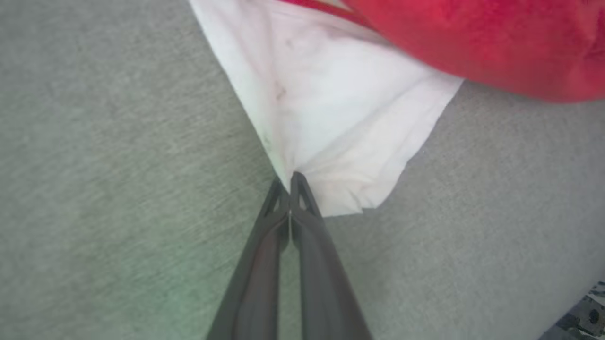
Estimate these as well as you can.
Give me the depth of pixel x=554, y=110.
119 millimetres
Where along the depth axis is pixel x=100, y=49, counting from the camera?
94 millimetres
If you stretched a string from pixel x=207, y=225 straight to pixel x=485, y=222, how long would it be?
134 millimetres
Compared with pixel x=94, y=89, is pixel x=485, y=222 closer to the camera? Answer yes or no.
no
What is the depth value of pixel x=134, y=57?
95 millimetres
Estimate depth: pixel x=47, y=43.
92 millimetres
